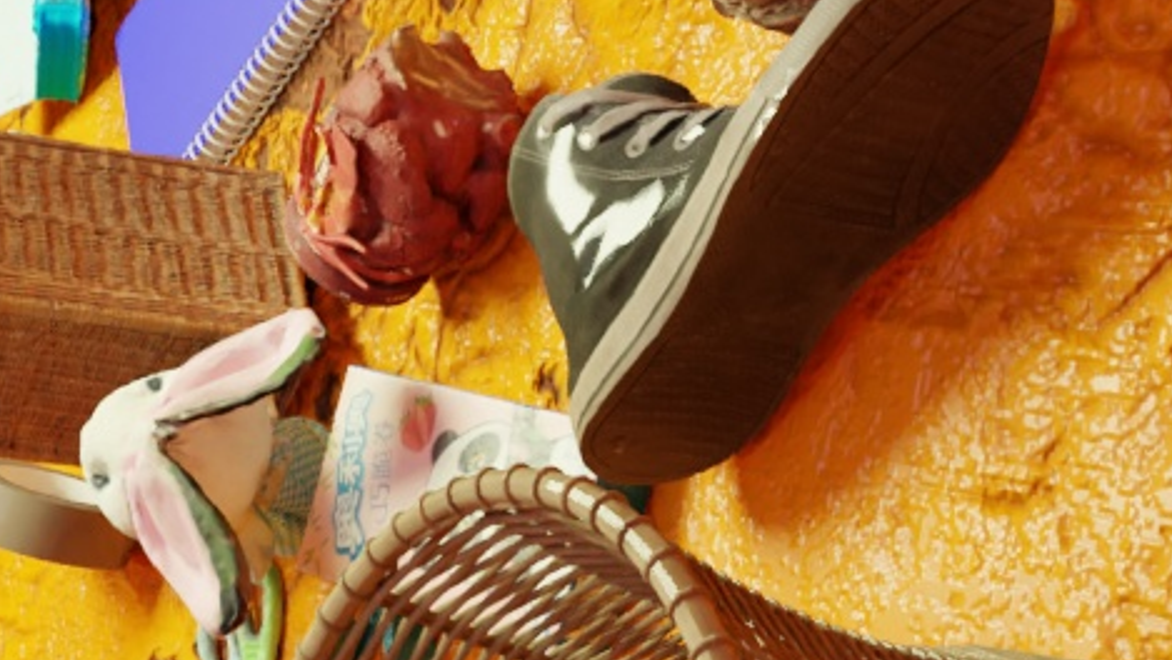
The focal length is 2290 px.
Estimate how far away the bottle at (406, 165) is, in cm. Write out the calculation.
Edge pixels: (403, 26), (403, 301)
Actual size ≈ 11.5 cm
Size in the image = 301 − 26 = 275 px
Depth = focal length × actual size / size in the image = 2290 × 11.5 / 275 = 95.8 cm
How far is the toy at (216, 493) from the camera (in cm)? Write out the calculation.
Edge pixels: (299, 309), (203, 633)
Actual size ≈ 14.3 cm
Size in the image = √((299 − 203)² + (633 − 309)²) = 338 px
Depth = focal length × actual size / size in the image = 2290 × 14.3 / 338 = 96.9 cm
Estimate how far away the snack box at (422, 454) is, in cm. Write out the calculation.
Edge pixels: (318, 474), (591, 474)
Actual size ≈ 10.5 cm
Size in the image = 591 − 318 = 273 px
Depth = focal length × actual size / size in the image = 2290 × 10.5 / 273 = 88.1 cm
